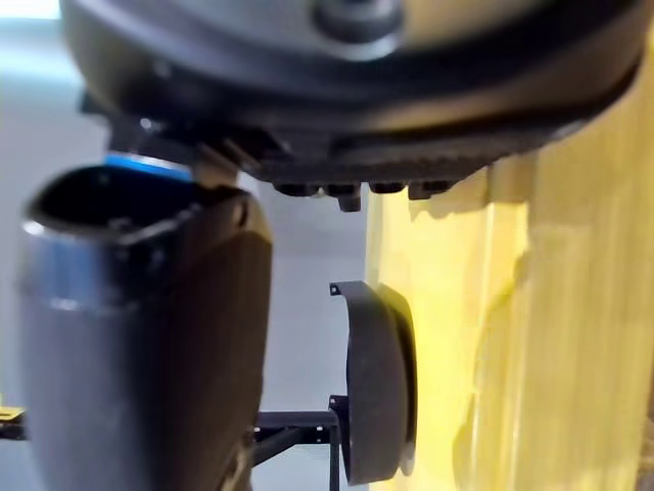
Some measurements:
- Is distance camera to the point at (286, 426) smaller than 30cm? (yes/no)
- no
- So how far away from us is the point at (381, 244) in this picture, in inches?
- ~9in
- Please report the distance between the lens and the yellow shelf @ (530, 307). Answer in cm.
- ~9cm
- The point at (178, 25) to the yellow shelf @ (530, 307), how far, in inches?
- ~4in
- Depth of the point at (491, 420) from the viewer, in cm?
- ~9cm
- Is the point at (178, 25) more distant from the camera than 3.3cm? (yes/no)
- yes
